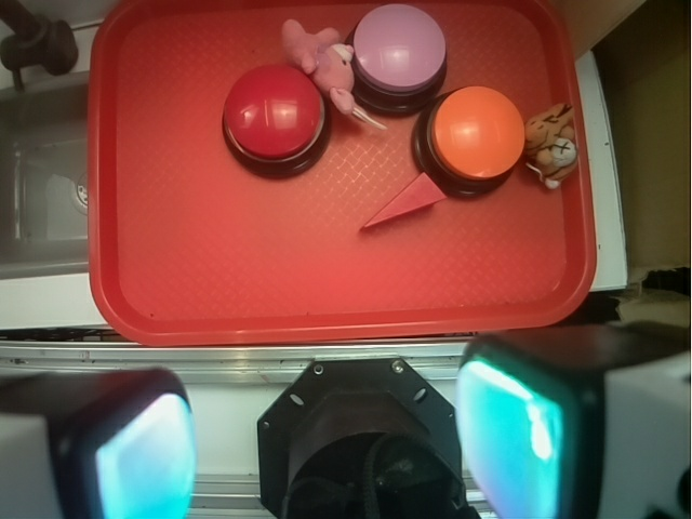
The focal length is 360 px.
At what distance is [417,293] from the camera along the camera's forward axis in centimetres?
29.4

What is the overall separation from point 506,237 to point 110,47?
378 mm

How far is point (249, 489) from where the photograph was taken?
283 millimetres

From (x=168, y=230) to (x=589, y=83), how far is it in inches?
15.82

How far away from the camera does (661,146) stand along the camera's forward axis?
27.1cm

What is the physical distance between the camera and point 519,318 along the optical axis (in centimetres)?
28.4

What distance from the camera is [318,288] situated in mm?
292

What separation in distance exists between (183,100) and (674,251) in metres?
0.435

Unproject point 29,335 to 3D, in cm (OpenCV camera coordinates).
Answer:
(-25.7, 6.1, 28.7)

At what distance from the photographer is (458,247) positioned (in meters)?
0.296

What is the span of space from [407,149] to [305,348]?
0.607 ft

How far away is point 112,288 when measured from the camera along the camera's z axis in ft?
0.930

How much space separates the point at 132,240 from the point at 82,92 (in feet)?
0.470

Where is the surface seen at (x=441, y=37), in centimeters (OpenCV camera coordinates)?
(9.1, -18.4, 27.7)

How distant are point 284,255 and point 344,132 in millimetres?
115

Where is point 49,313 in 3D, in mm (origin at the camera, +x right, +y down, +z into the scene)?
(-238, 41, 287)

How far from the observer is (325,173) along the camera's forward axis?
297 mm

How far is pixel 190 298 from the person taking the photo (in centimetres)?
28.9
